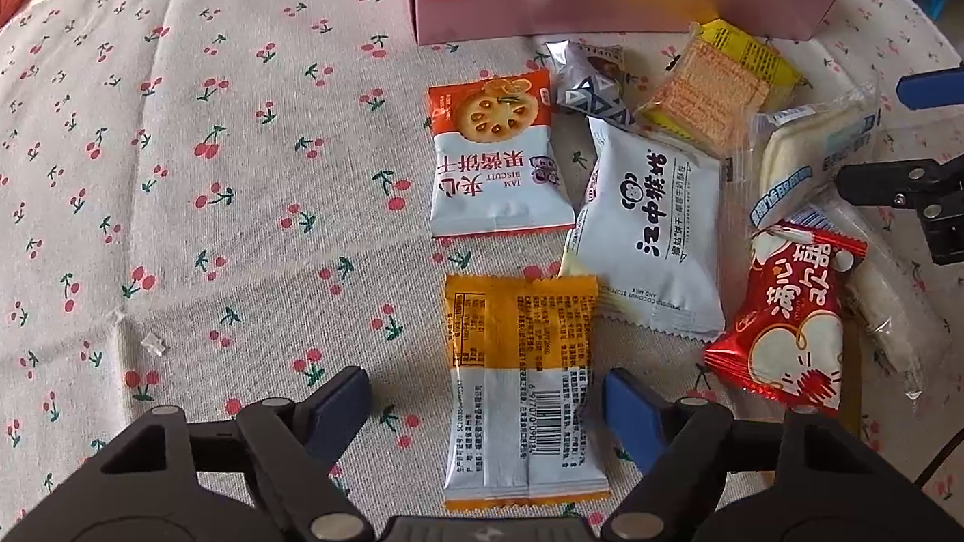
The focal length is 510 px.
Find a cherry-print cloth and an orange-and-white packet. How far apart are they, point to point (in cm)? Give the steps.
Cherry-print cloth: at (188, 173), depth ~ 18.7 cm
Orange-and-white packet: at (518, 336), depth ~ 15.4 cm
Gap across the image ~ 14.8 cm
Depth gap = 18.7 - 15.4 = 3.3 cm
Distance = sqrt(gap across the image**2 + depth gap**2) = sqrt(14.8**2 + 3.3**2) = 15.2 cm
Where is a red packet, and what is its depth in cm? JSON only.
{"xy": [781, 349], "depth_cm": 14.5}
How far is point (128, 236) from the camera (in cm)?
17.5
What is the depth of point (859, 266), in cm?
16.8
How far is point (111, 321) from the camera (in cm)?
15.7
